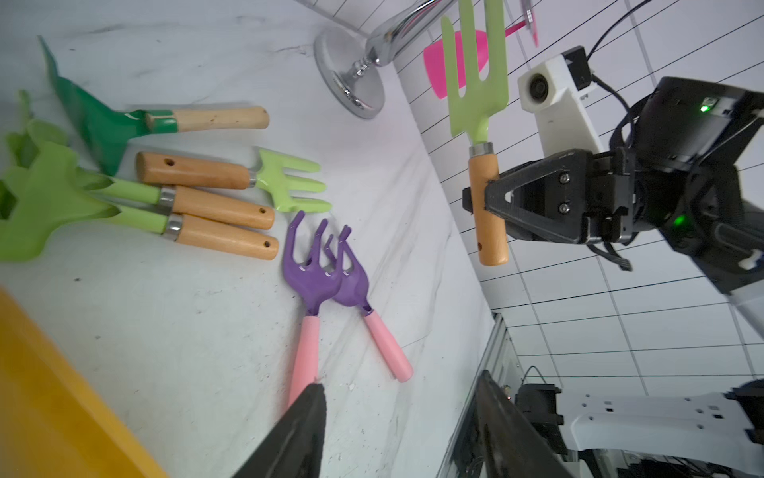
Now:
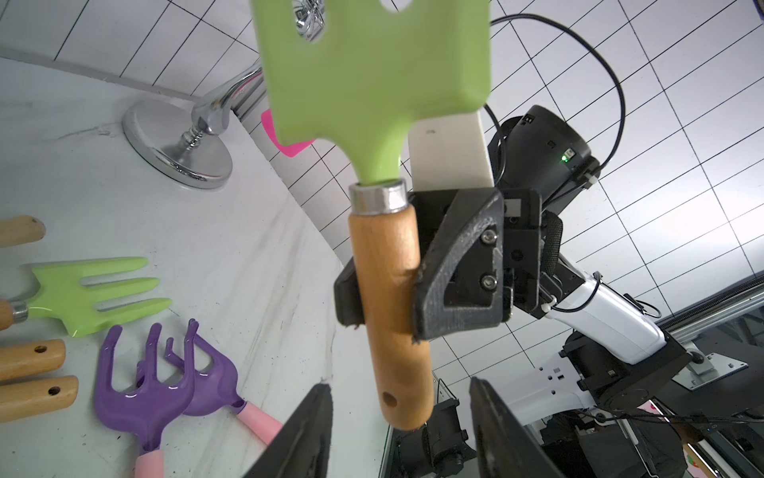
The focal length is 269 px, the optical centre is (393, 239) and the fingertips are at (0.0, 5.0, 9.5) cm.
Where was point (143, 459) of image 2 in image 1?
[307, 319]
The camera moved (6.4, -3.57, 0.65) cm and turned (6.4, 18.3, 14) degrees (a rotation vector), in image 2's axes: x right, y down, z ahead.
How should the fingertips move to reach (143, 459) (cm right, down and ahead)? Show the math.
In image 1: (307, 319)
Lens distortion: small
Without the rotation = (307, 319) rotated by (-6.4, -18.3, -14) degrees = (224, 404)
Shift in x = 224 - 143 = 81 px
Pixels from centre = 224 - 393 = -169 px
Depth = (focal length * move right - pixels from centre * move ahead) / shift = (269 * 6.4 - (-169) * 0.65) / 81 = (1721.6 - (-109.85)) / 81 = 1831.45 / 81 = 22.6 cm
Right of the camera ≈ -21.2 cm
Down from the camera ≈ 17.3 cm
Offset = (right, down, depth) - fingertips = (-21.2, 17.3, 22.6) - (0.0, 5.0, 9.5) = (-21.2, 12.3, 13.1) cm
Between the fingers? no
